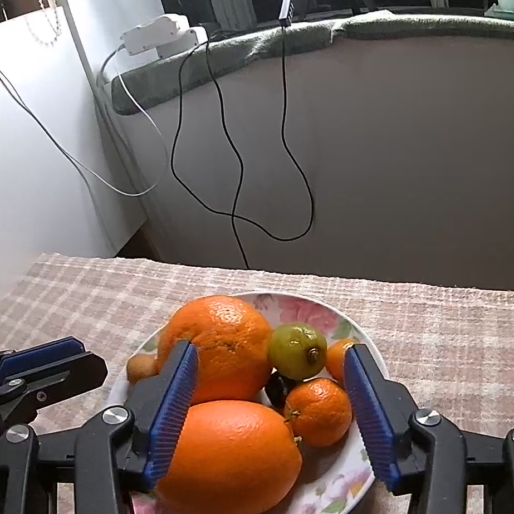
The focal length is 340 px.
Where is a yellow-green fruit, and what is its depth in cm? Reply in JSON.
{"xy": [298, 347], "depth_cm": 18.0}
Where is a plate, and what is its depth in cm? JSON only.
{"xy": [335, 480], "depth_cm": 14.6}
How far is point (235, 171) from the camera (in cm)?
56.8
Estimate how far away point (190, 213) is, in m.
0.684
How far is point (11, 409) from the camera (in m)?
0.102
